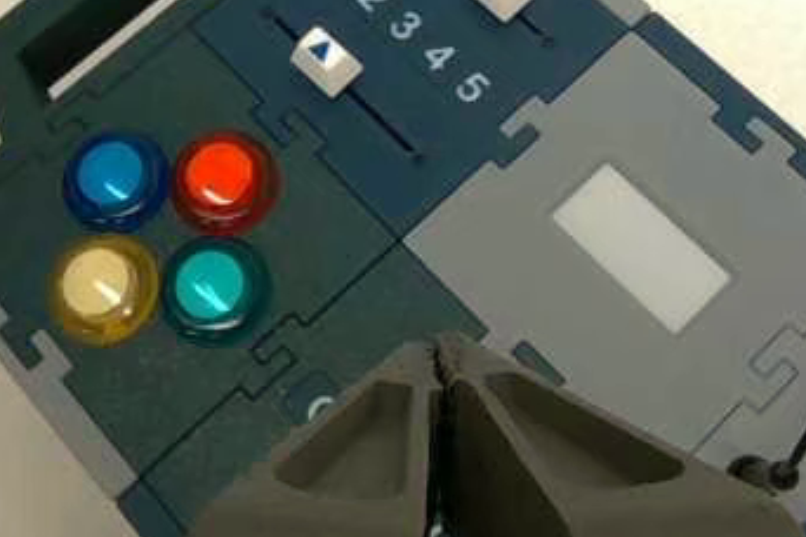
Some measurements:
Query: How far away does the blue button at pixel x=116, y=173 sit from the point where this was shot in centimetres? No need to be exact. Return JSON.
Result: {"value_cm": 30}
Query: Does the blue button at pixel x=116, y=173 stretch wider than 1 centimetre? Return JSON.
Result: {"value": true}
